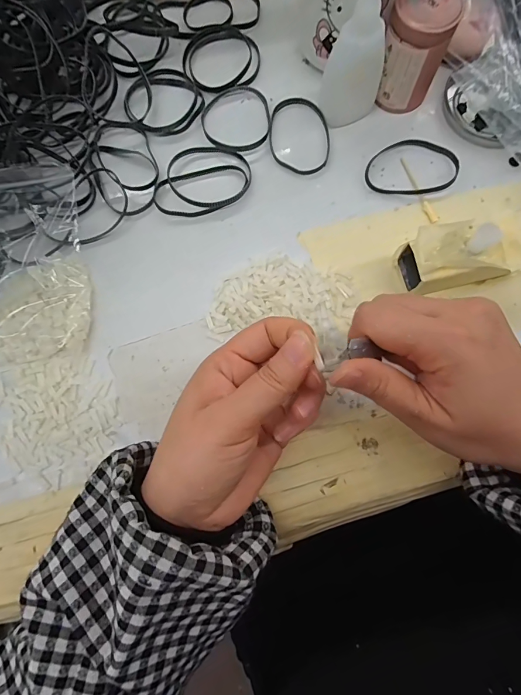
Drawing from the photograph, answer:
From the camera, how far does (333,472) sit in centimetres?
24.0

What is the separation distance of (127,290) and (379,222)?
0.197 meters

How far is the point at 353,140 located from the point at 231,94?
0.108 meters

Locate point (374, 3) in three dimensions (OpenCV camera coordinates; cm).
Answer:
(7.0, -21.0, 22.2)

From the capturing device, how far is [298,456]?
0.242 meters

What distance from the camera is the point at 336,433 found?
0.247m

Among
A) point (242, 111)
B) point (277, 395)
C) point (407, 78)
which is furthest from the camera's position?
point (242, 111)

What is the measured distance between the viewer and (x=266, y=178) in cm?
28.5

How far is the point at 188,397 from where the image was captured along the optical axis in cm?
19.0

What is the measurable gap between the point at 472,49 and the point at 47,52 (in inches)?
12.91

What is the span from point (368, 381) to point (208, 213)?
7.32 inches

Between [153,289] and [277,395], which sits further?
[153,289]

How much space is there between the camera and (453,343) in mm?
164

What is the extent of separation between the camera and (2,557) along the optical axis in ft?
0.764

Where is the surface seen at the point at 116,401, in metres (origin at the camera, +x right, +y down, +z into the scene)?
(-0.102, 0.038, 0.255)

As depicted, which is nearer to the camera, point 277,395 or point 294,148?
point 277,395

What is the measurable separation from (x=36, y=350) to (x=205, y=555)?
0.190 m

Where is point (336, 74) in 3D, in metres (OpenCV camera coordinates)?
(0.055, -0.196, 0.262)

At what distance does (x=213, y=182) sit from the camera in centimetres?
28.1

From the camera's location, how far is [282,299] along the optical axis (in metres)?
0.256

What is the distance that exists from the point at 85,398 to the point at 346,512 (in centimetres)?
19.3

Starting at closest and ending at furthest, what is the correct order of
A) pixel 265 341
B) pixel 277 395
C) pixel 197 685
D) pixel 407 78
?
pixel 277 395, pixel 265 341, pixel 407 78, pixel 197 685

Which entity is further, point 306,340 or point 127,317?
point 127,317
